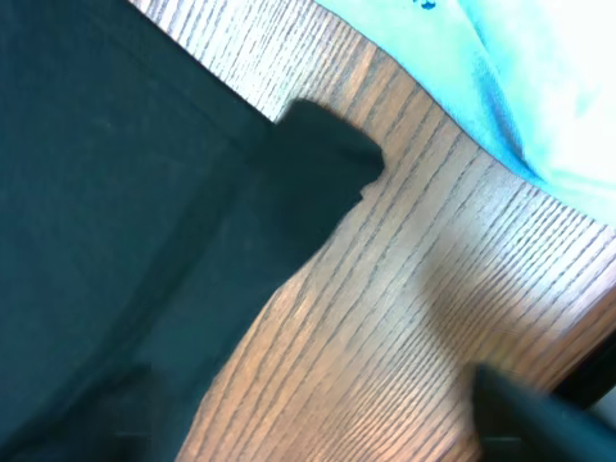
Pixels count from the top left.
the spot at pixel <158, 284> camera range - 24.1 centimetres
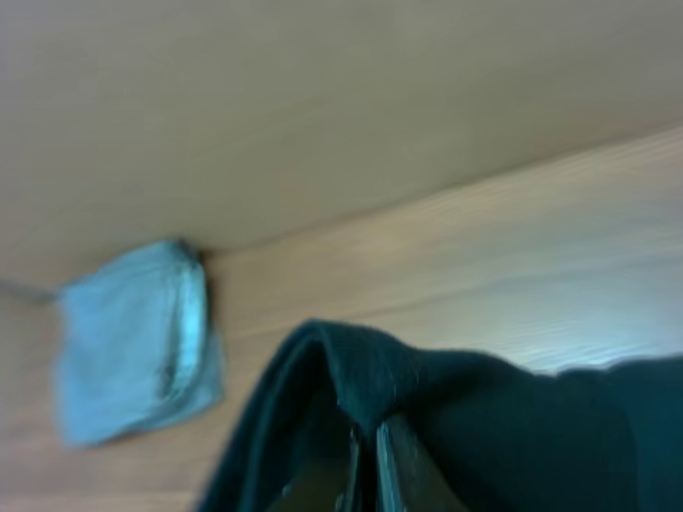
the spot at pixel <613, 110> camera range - 51.7 centimetres
